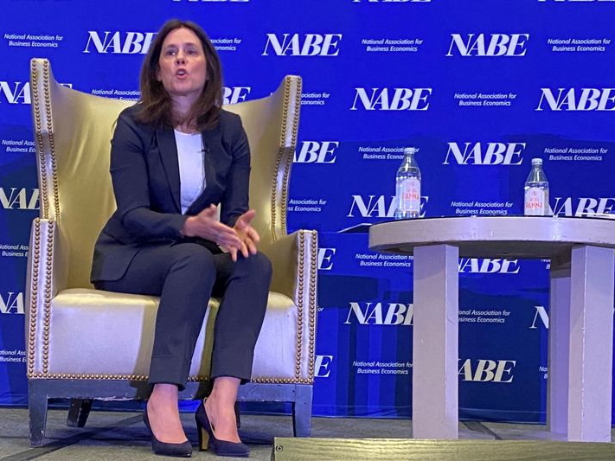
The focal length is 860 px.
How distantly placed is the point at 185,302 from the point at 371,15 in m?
1.69

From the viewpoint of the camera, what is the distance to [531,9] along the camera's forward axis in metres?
3.30

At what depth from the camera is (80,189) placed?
9.09 feet

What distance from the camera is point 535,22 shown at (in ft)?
10.8

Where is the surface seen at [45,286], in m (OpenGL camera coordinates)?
(-0.69, -0.15, -2.26)

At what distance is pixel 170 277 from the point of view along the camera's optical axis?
215 centimetres

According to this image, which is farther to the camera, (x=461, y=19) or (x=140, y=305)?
(x=461, y=19)

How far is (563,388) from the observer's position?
2.44 metres

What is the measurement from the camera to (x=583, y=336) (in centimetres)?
204

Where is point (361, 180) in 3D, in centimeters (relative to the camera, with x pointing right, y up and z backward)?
(21, 19, -332)

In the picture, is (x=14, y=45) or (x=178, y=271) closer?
(x=178, y=271)

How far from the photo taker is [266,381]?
2359 mm

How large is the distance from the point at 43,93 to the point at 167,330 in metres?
0.99

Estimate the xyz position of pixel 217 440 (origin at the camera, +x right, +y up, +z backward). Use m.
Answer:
(-0.22, -0.52, -2.12)

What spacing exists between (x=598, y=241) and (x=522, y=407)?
137 centimetres

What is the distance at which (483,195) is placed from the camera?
3.29m

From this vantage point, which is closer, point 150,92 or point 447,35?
point 150,92

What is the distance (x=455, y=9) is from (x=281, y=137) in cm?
98

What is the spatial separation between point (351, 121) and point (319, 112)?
5.1 inches

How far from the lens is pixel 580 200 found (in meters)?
3.25

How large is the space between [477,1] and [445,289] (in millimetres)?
1636
